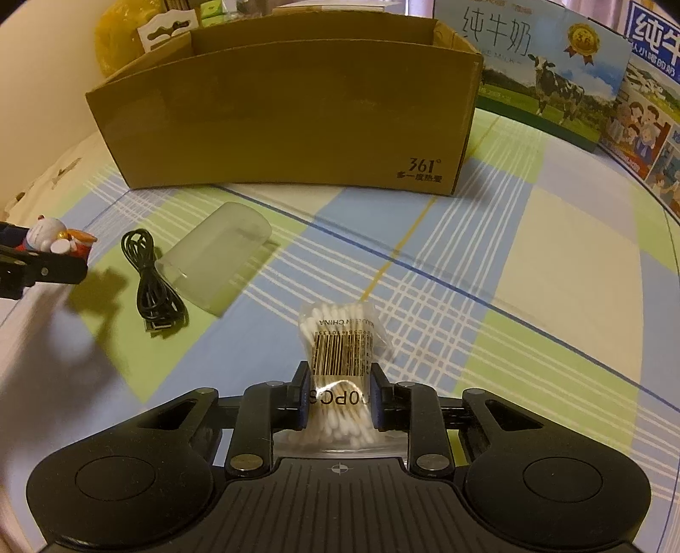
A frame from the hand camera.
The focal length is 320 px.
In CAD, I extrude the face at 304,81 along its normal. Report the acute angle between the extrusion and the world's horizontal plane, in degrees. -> 1°
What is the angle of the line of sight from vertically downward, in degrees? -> 37°
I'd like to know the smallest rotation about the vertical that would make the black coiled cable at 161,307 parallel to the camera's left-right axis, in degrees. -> 53°
